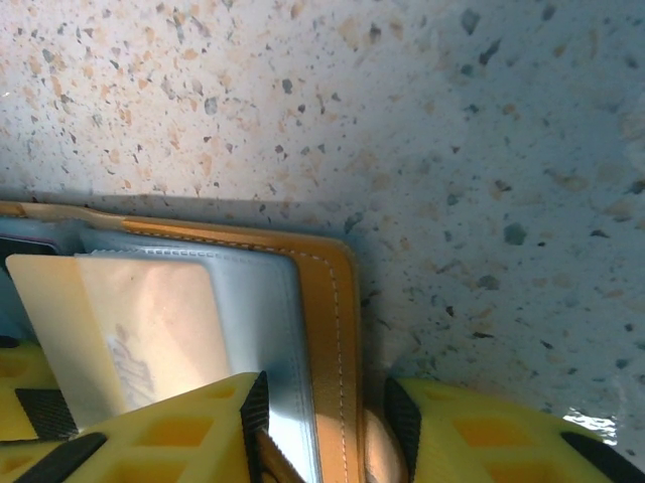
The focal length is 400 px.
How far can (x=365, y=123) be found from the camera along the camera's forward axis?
6.8 cm

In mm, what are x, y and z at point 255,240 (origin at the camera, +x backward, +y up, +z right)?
(-81, 1, -14)

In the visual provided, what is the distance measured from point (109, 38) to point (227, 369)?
0.08m

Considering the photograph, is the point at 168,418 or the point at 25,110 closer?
the point at 168,418

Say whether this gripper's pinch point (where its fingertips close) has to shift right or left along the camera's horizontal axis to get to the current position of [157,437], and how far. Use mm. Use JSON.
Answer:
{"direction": "left", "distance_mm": 31}

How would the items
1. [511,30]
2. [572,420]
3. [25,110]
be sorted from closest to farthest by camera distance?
1. [511,30]
2. [572,420]
3. [25,110]

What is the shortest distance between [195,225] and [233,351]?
0.03 m

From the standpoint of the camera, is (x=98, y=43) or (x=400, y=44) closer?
(x=400, y=44)

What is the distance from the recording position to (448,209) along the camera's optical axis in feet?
0.23

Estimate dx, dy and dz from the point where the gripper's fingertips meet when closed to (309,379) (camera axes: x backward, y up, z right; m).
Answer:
(0.006, 0.005, -0.004)

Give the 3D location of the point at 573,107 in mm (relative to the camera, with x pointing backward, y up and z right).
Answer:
(-56, 20, 36)

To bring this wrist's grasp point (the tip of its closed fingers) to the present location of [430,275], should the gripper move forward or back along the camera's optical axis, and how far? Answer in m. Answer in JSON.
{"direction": "back", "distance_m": 0.018}

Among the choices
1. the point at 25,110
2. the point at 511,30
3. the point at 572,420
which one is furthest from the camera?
the point at 25,110

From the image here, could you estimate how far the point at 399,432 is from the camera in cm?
8.5

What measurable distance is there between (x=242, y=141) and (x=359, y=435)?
69 mm

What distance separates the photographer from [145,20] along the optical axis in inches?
3.03

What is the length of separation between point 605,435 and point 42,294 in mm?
138

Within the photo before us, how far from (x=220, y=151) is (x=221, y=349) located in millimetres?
46

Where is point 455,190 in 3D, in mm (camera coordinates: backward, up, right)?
(-67, 9, 22)

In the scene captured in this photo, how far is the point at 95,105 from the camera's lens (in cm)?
9.1

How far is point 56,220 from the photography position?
0.11 metres

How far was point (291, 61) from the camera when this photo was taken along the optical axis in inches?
2.71

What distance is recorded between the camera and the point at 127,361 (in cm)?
10.9

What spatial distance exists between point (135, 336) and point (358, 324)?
2.43 inches

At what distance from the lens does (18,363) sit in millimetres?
120

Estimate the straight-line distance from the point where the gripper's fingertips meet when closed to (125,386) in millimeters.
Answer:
63

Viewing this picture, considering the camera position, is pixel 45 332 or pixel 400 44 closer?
pixel 400 44
